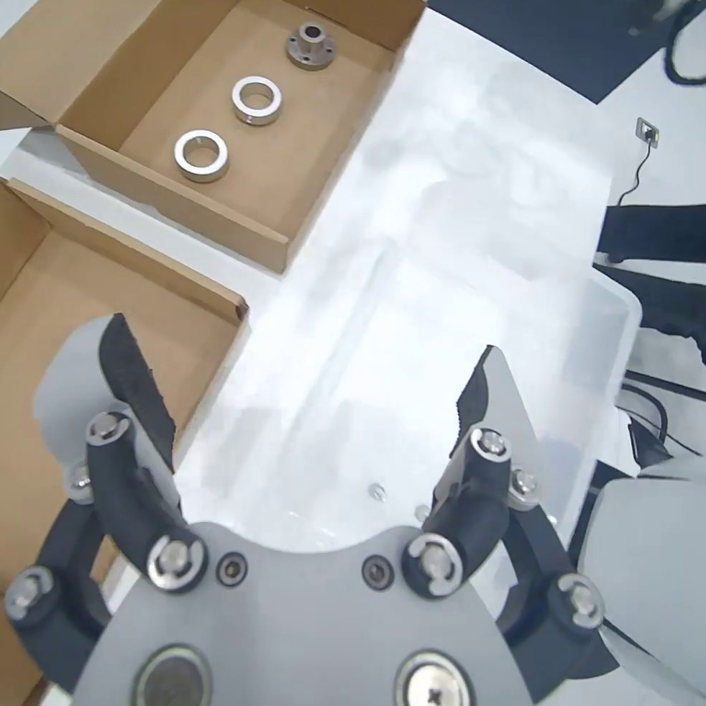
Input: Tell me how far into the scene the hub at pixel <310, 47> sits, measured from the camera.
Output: Approx. 14.2 in
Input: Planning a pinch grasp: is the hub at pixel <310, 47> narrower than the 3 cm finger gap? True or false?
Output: False
